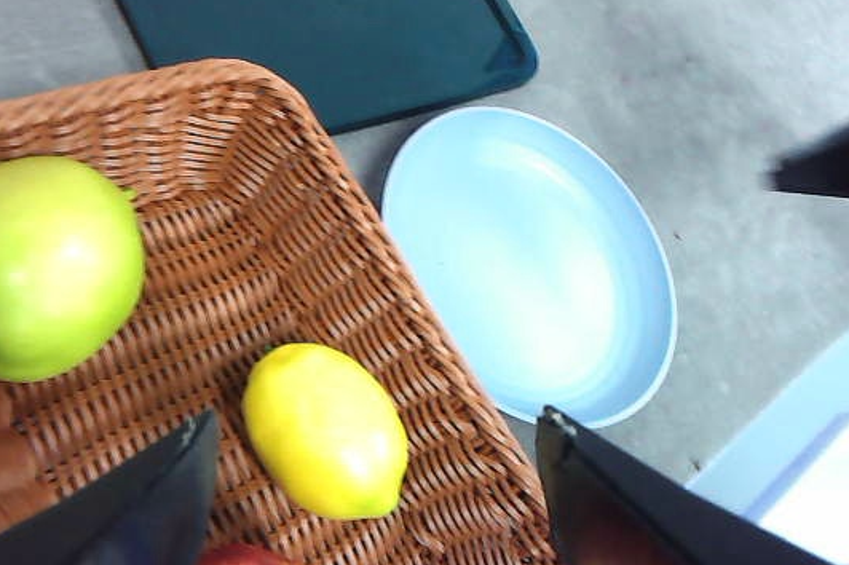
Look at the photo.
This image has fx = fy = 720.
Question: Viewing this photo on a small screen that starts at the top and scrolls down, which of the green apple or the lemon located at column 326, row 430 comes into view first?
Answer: the green apple

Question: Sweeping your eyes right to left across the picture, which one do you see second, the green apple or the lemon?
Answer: the green apple

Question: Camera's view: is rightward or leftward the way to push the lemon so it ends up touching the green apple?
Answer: leftward

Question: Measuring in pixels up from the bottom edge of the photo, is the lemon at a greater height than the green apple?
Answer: no

